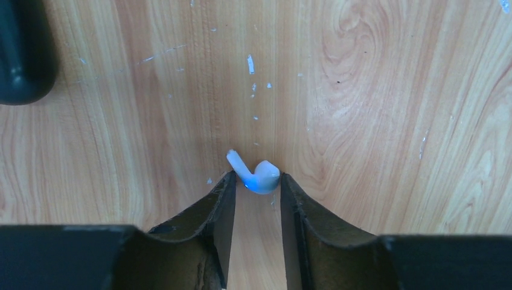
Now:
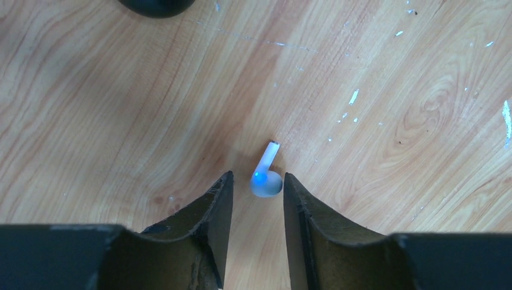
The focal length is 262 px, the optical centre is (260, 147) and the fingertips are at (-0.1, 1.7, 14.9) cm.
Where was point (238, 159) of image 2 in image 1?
[184, 174]
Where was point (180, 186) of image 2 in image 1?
[156, 215]
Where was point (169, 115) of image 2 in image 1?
[110, 163]
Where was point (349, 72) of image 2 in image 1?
[228, 45]
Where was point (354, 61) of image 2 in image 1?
[225, 30]
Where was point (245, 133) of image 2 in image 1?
[175, 149]
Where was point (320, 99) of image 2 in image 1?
[219, 85]
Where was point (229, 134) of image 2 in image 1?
[163, 156]
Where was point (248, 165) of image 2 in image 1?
[198, 175]
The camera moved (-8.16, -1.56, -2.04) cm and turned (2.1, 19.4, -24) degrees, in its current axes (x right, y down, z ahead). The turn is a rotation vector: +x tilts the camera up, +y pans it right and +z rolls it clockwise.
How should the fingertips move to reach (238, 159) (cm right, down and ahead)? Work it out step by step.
Match in image 1: (184, 174)
Lens distortion: small
With the camera's turn undone = (184, 174) rotated by (-2.1, -19.4, 24) degrees = (67, 129)
Shift in x = 67 - 238 = -171 px
Pixels from centre = 67 - 260 = -193 px
Depth = (focal length * move right - pixels from centre * move ahead) / shift = (262 * (-8.16) - (-193) * (-2.04)) / (-171) = (-2137.92 - 393.72) / (-171) = -2531.64 / (-171) = 14.8 cm
Right of the camera = (x - centre x) * depth / focal length = (238 - 260) * 14.8 / 262 = -1.2 cm
Down from the camera = (y - centre y) * depth / focal length = (159 - 147) * 14.8 / 262 = 0.7 cm
From the fingertips = (right, down, depth) - fingertips = (-1.2, 0.7, 14.8) - (-0.1, 1.7, 14.9) = (-1.1, -1.0, -0.1) cm
Would closing now pinch that exact spot? maybe
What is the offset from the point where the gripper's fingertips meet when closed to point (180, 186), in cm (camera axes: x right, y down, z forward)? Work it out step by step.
Match in image 1: (156, 215)
Lens distortion: small
With the camera's turn undone = (156, 215) rotated by (-2.1, -19.4, 24) degrees = (4, 161)
Shift in x = 4 - 180 = -176 px
Pixels from centre = 4 - 260 = -256 px
Depth = (focal length * move right - pixels from centre * move ahead) / shift = (262 * (-8.16) - (-256) * (-2.04)) / (-176) = (-2137.92 - 522.24) / (-176) = -2660.16 / (-176) = 15.1 cm
Right of the camera = (x - centre x) * depth / focal length = (180 - 260) * 15.1 / 262 = -4.6 cm
Down from the camera = (y - centre y) * depth / focal length = (186 - 147) * 15.1 / 262 = 2.2 cm
From the fingertips = (right, down, depth) - fingertips = (-4.6, 2.2, 15.1) - (-0.1, 1.7, 14.9) = (-4.5, 0.5, 0.2) cm
Would closing now pinch that exact spot? maybe
